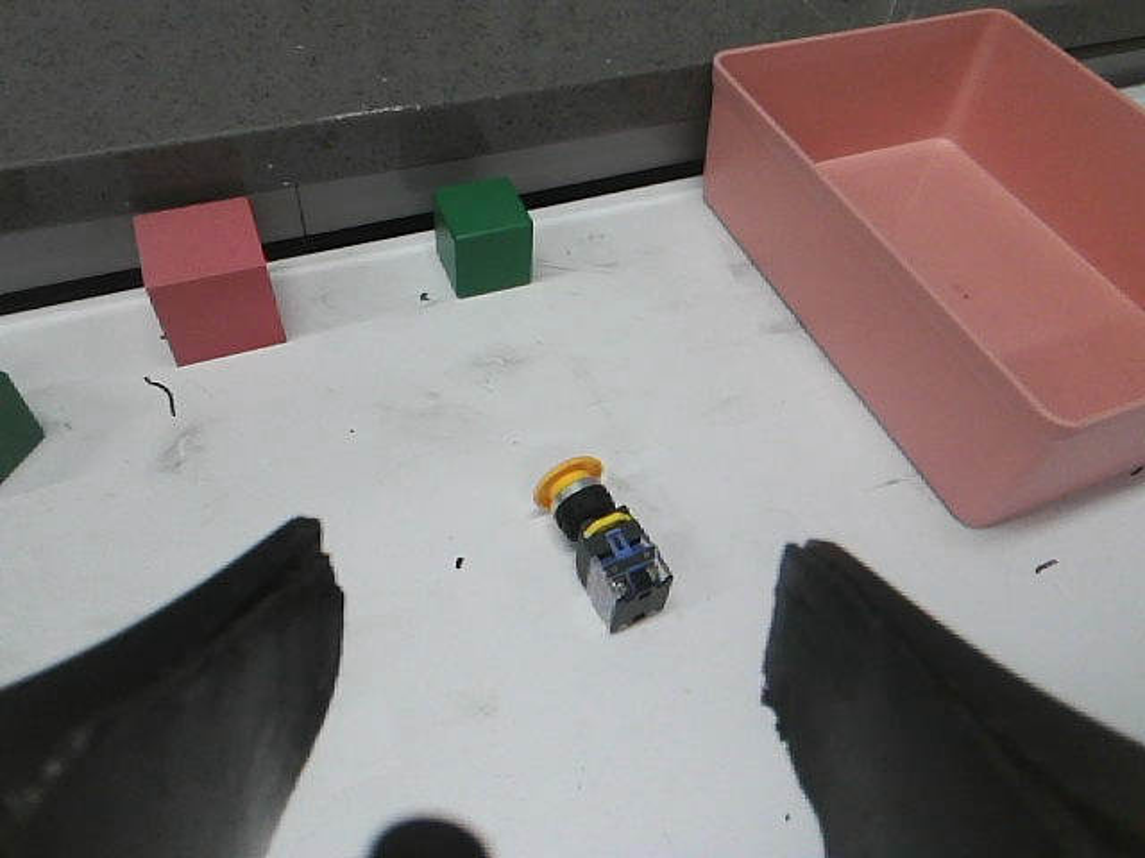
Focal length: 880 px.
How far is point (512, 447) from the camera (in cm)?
46.3
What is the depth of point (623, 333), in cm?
52.3
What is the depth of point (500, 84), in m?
0.52
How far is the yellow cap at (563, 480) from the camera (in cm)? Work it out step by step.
Physical span ≈ 3.4 cm
Opposite edges: (535, 498), (596, 460)
Span in the image = sqrt((596 - 535)^2 + (498 - 460)^2) = 72 px
Distance from the camera = focal length * physical span / span in the image = 880 * 3.4 / 72 = 41.6 cm
